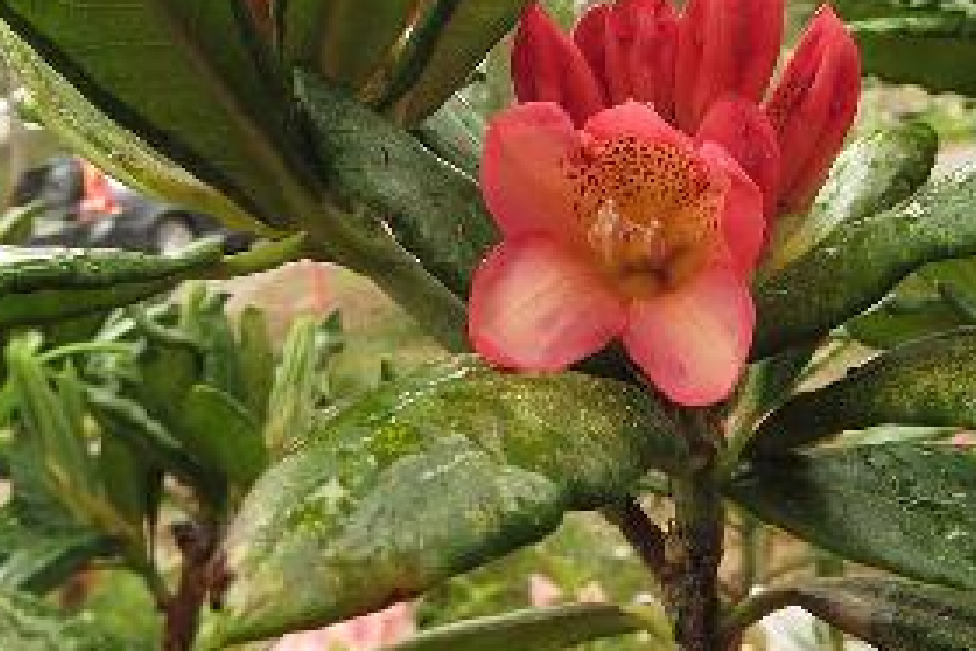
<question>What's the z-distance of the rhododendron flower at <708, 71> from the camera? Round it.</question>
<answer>33 centimetres</answer>
